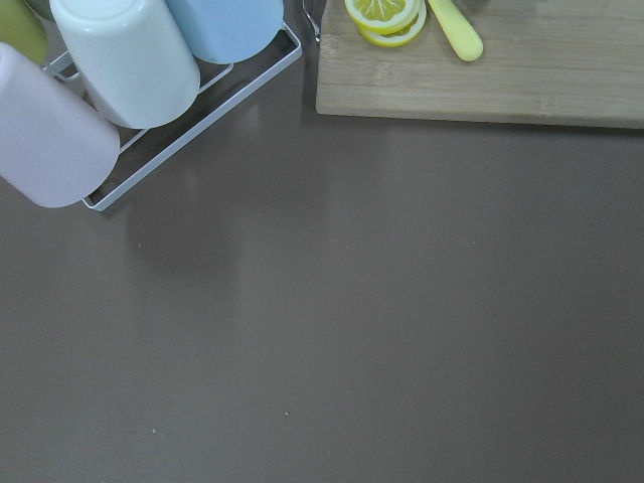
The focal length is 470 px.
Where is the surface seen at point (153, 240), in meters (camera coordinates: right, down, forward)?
(-0.145, -0.003, 0.401)

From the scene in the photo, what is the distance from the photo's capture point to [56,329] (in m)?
0.40

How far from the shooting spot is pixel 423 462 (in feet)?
1.21

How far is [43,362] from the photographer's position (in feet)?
1.30

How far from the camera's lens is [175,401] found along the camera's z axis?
0.39m

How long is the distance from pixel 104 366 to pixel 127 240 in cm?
10.7

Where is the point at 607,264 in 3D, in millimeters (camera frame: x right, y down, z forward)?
(228, 16, 375)

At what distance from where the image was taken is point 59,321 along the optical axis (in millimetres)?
399

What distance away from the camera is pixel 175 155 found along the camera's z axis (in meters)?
0.41

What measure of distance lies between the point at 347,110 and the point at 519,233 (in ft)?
0.57

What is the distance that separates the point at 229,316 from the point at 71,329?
13.7 cm

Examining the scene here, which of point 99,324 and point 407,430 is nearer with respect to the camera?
point 407,430

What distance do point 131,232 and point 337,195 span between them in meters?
0.18

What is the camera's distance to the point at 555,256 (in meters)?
0.38

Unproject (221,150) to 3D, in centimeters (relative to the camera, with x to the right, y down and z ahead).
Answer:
(-8.7, -8.1, 40.6)

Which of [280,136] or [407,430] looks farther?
[280,136]

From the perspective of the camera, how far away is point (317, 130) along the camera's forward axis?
40.2cm

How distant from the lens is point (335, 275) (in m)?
0.39

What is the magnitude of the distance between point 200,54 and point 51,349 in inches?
10.83

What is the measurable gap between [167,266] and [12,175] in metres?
0.14
